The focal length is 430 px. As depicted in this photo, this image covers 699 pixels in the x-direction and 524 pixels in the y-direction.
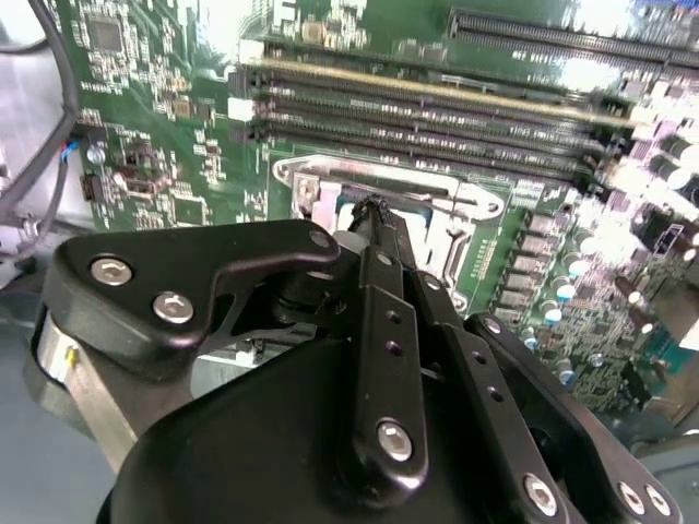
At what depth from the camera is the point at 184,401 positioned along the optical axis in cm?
7.2

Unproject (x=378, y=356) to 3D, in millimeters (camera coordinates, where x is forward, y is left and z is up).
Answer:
(80, -6, -18)

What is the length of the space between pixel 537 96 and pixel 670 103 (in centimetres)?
5.0

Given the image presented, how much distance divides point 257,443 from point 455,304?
0.175 m

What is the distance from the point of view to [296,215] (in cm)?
21.0

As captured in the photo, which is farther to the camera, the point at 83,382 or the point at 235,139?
the point at 235,139

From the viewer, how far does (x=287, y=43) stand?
0.166 metres

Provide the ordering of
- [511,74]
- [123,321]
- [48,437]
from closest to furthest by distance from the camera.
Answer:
[123,321] < [511,74] < [48,437]

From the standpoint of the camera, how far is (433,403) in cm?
8.7

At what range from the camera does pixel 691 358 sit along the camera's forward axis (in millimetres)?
211

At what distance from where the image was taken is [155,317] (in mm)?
70

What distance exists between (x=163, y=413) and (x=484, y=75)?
15.8 cm

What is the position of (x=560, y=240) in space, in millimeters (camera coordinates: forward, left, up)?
(200, -99, 8)

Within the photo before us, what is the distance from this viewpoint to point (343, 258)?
0.416ft

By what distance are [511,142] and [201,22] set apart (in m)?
0.131

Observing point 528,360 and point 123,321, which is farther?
point 528,360

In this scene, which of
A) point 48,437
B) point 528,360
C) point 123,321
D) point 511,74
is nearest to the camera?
point 123,321

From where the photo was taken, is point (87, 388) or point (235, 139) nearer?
point (87, 388)

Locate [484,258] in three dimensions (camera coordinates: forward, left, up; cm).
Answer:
(20.9, -6.6, 0.0)

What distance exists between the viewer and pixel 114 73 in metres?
0.180

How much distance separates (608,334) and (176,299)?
0.747ft

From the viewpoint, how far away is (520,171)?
0.597 ft
